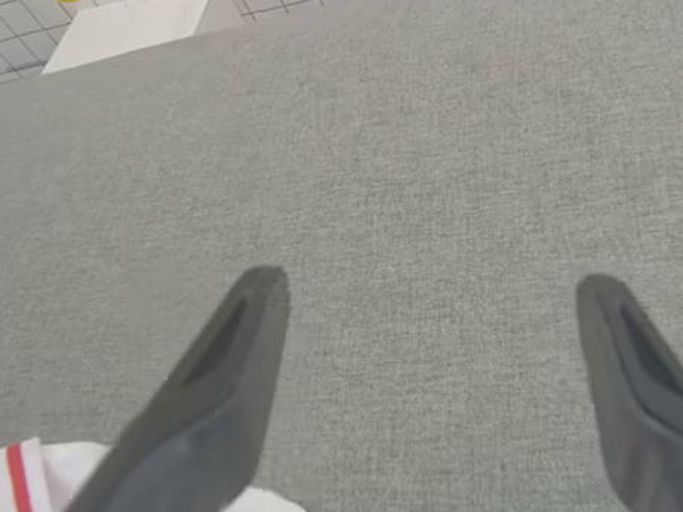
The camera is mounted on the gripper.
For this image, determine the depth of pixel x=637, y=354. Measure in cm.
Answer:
8.8 cm
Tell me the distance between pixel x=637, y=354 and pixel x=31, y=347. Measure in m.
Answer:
0.250 m
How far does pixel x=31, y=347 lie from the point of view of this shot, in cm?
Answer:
28.6 cm
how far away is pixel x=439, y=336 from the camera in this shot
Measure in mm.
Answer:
220 mm
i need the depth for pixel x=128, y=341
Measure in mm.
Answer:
269 mm
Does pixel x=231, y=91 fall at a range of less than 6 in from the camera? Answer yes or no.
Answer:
No
